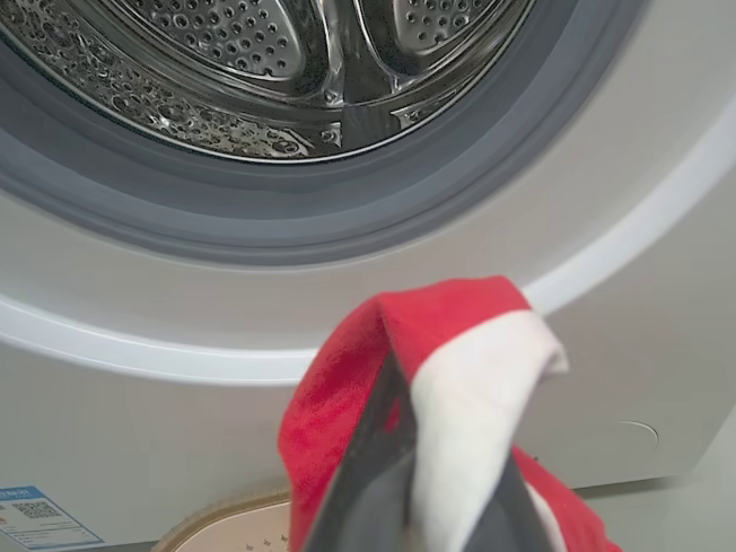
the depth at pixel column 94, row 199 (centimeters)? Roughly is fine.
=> Approx. 26 centimeters.
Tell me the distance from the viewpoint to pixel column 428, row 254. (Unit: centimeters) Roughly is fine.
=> Approx. 29 centimeters.
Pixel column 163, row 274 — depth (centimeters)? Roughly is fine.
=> Approx. 30 centimeters.
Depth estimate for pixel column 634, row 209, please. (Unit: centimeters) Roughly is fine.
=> Approx. 26 centimeters.
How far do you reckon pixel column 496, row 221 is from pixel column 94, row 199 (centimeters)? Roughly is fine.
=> Approx. 19 centimeters.
